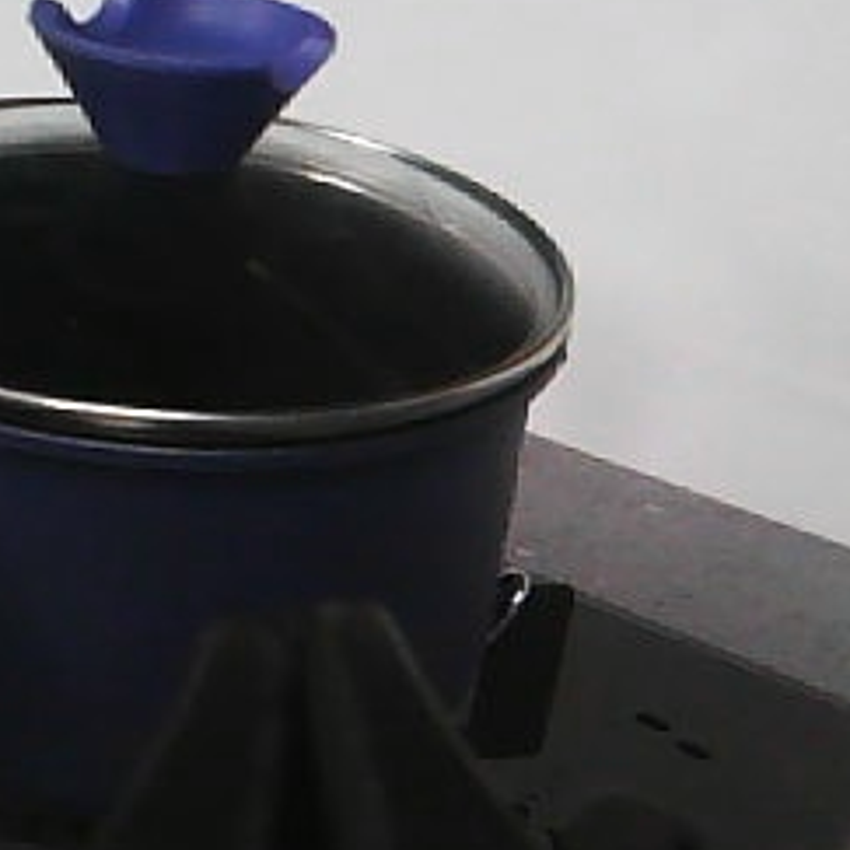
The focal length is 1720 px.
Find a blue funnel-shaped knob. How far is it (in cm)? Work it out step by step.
Location: (180, 68)
Edge pixels: (64, 76), (309, 76)
Span in the image = 309 - 64 = 245 px
True span ≈ 4.7 cm
Distance = focal length · true span / span in the image = 1720 · 4.7 / 245 = 33.0 cm
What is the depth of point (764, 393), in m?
0.575
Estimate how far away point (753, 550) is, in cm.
56.4
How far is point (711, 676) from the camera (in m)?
0.491
